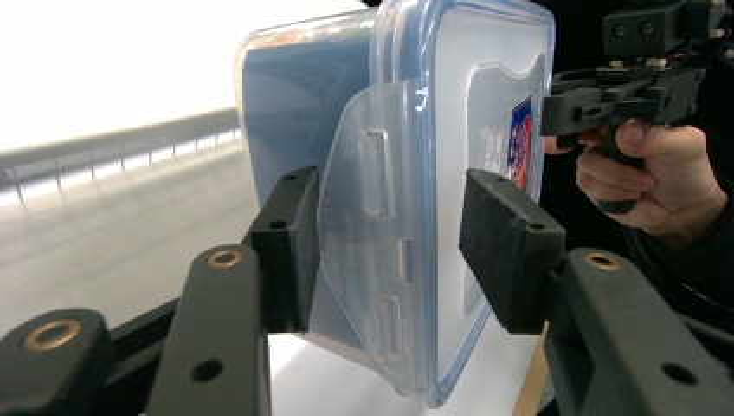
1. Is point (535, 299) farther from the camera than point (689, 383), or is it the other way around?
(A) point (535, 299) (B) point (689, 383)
(A) point (535, 299)
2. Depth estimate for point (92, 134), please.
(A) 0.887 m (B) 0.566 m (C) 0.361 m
(C) 0.361 m
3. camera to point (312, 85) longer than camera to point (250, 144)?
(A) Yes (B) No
(B) No
